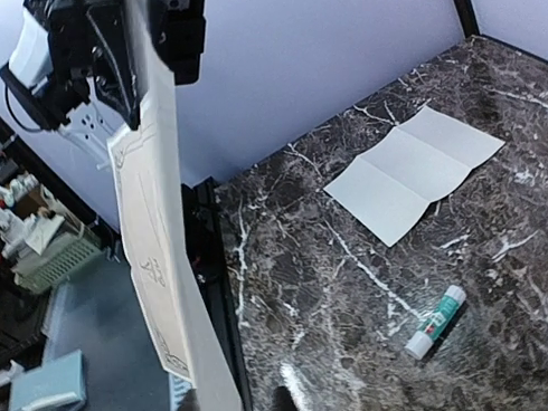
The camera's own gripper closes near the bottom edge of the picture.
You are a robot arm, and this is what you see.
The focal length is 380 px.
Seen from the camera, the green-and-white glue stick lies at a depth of 0.358 m.
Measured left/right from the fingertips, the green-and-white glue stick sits 0.209 m to the right.
